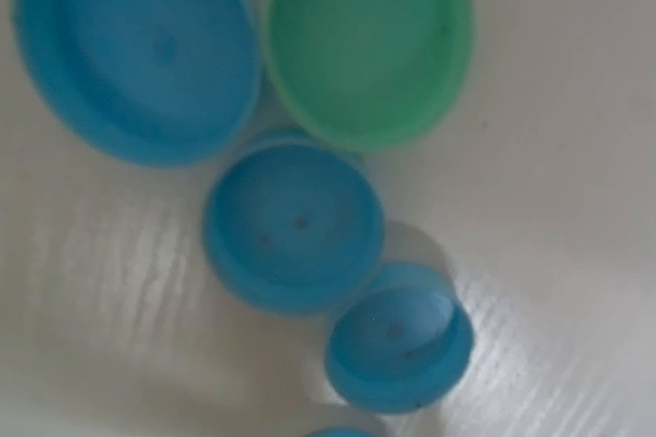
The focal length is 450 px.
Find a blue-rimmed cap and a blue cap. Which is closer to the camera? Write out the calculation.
Blue-rimmed cap: pixel (401, 340), depth ≈ 8.4 cm
Blue cap: pixel (131, 14), depth ≈ 5.4 cm
Depths: 5.4 < 8.4
Closer to the camera: blue cap
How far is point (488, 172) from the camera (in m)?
0.074
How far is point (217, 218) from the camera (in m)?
0.066
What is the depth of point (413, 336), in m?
0.083
